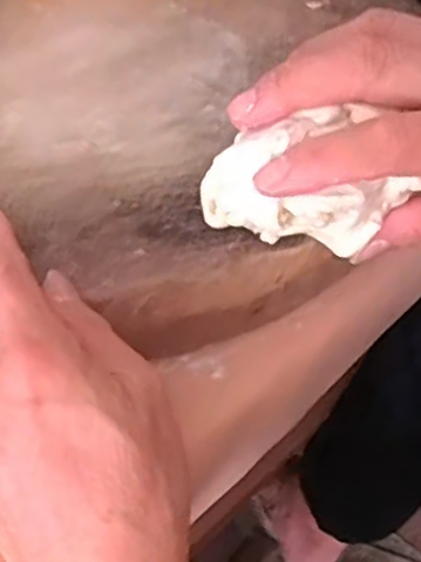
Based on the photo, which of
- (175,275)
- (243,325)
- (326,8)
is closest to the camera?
(175,275)

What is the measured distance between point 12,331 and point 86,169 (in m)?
0.104

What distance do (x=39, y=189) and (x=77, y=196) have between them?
0.050 feet

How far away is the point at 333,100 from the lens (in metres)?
0.267

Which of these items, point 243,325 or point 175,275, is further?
point 243,325

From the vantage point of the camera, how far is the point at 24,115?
32.7cm

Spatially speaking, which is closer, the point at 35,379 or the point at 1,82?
the point at 35,379

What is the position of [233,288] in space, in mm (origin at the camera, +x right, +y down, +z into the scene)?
(9, 3, 290)

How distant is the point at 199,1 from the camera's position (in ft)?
1.277

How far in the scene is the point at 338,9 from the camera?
0.394 meters

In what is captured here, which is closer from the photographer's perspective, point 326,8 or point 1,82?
point 1,82

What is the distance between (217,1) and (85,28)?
0.223 feet

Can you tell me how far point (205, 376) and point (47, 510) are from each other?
0.338ft

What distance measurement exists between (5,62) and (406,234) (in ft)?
0.626

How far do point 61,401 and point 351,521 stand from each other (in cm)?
54.5

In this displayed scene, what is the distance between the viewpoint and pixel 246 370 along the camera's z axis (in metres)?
0.312

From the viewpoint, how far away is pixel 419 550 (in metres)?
1.004

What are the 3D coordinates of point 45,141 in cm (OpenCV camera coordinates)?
(-6.8, -5.6, 31.7)

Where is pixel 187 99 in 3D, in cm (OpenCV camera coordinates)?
(-1.1, -7.8, 34.6)

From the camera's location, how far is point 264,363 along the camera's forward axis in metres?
0.318

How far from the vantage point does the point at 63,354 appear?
0.222 metres

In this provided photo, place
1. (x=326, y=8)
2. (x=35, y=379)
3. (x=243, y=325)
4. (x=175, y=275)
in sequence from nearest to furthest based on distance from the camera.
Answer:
(x=35, y=379) → (x=175, y=275) → (x=243, y=325) → (x=326, y=8)

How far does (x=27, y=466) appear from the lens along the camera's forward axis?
21.8cm
